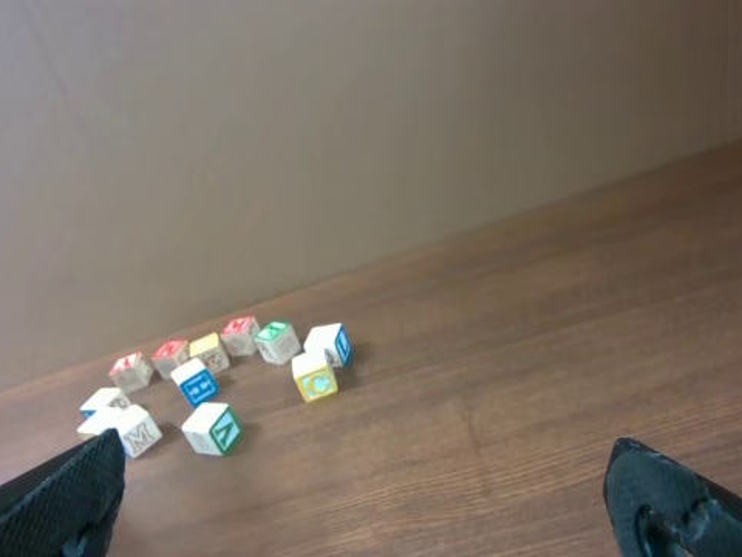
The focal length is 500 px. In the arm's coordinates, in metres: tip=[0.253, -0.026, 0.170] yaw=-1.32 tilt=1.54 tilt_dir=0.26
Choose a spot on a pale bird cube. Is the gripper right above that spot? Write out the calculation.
Pale bird cube: pixel (309, 364)
Spot straight below the gripper: below the picture
Error right in the picture ≈ -0.102 m
Error up in the picture ≈ 0.280 m
Picture right, in the arm's axes = (cos(yaw), sin(yaw)) = (cos(-1.32), sin(-1.32)) = (0.248, -0.969)
Picture up, in the arm's axes = (-sin(yaw), cos(yaw)) = (0.969, 0.248)
Move = error right * picture right + error up * picture up = -0.102 * (0.248, -0.969) + 0.280 * (0.969, 0.248) = (0.246, 0.168) m
New position = tip + move = (0.253, -0.026) + (0.246, 0.168) = (0.499, 0.142) m
Length of the move = sqrt(0.246^2 + 0.168^2) = 0.298 m
Lined up (within 0.02 m)? 0.298 >= 0.02, so no
